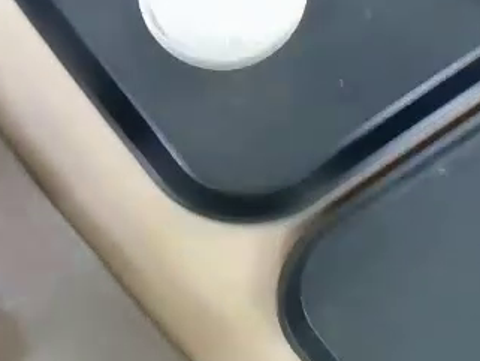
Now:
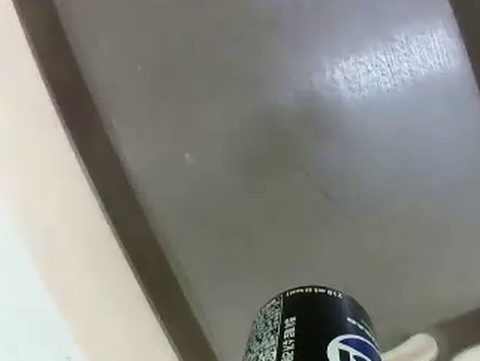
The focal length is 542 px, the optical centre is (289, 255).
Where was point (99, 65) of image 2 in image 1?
out of view
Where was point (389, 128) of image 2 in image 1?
out of view
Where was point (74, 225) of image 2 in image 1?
out of view
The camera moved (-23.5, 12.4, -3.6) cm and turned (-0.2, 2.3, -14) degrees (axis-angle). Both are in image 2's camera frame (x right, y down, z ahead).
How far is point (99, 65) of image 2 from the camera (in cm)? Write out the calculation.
In image 1: out of view, so can't triangulate
Estimated depth ≈ 34.6 cm
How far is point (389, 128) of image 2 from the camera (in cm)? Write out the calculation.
In image 1: out of view, so can't triangulate
Estimated depth ≈ 35.6 cm
